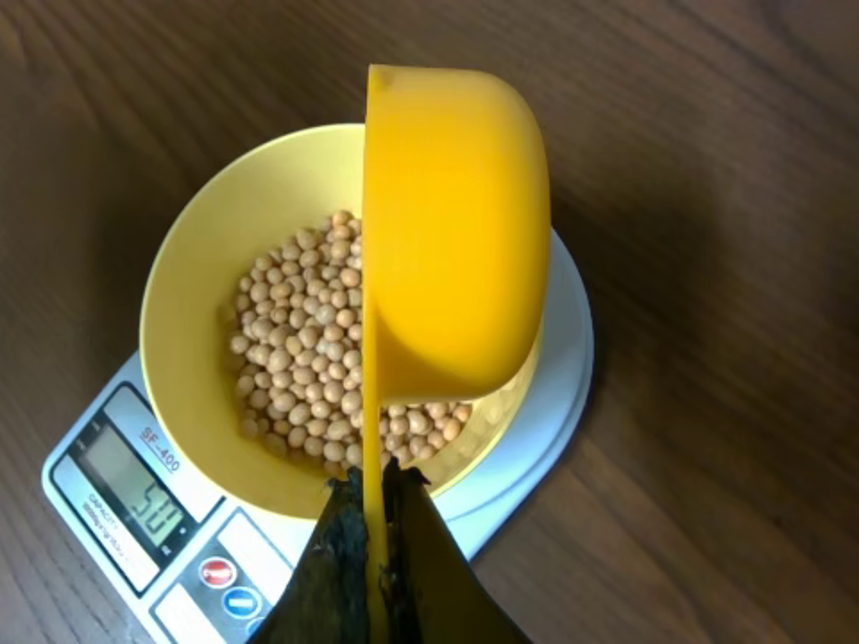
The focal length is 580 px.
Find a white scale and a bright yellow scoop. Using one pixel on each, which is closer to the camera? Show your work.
White scale: pixel (194, 553), depth ≈ 22.1 cm
Bright yellow scoop: pixel (457, 177), depth ≈ 8.9 cm
Comparison: 8.9 < 22.1
Answer: bright yellow scoop
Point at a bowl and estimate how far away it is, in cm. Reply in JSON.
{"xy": [292, 179], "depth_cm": 19.6}
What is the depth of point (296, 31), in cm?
30.1
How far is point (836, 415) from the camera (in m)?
0.208
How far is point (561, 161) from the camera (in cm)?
25.4
